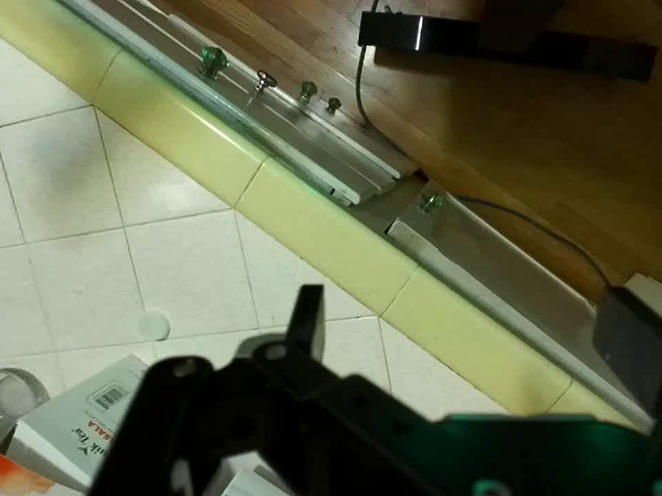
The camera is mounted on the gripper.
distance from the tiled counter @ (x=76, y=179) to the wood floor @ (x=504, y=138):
68 cm.
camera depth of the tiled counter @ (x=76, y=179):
47 cm.
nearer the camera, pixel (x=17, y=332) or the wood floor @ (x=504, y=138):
Pixel (x=17, y=332).
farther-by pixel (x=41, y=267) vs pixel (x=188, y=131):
7 cm.
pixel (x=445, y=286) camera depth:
40 cm.
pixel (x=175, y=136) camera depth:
43 cm.
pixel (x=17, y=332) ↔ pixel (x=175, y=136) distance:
27 cm.
